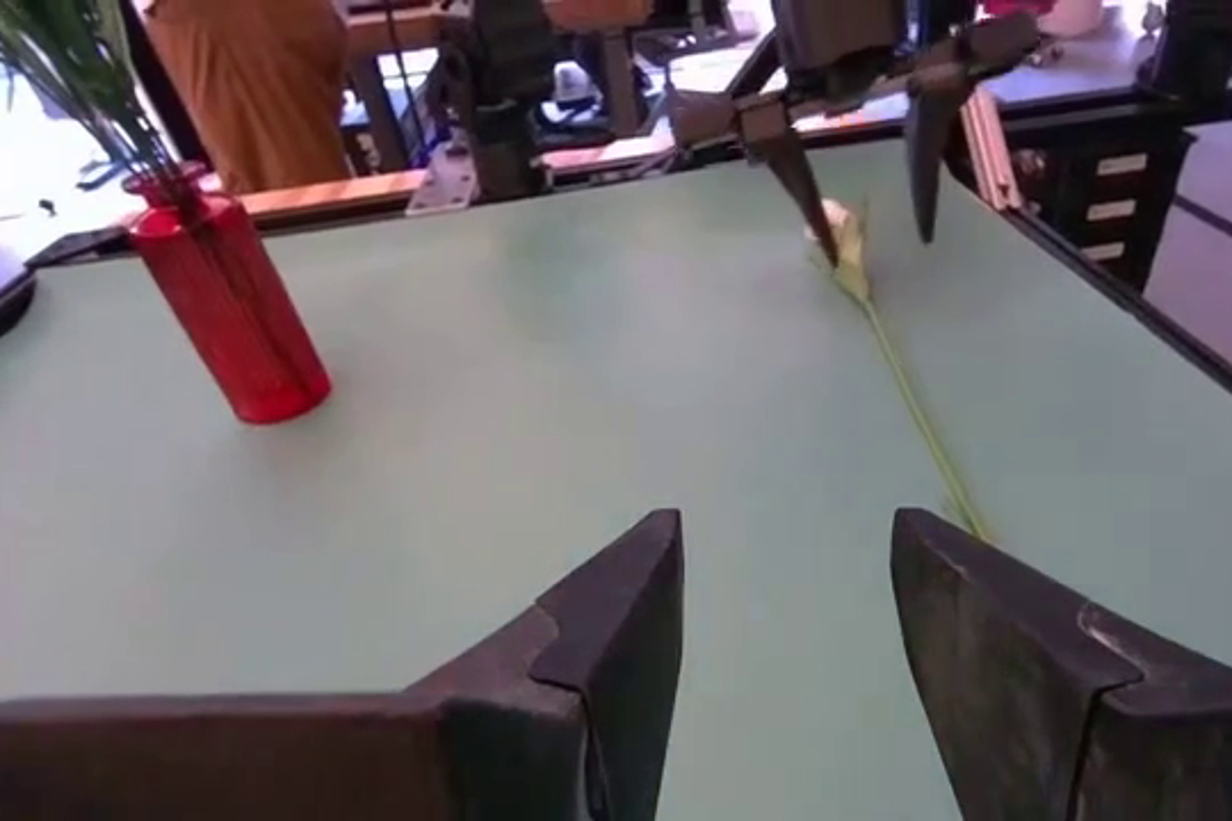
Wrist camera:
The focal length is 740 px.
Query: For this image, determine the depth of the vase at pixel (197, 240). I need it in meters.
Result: roughly 0.349 m
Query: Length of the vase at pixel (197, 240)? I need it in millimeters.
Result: roughly 131 mm
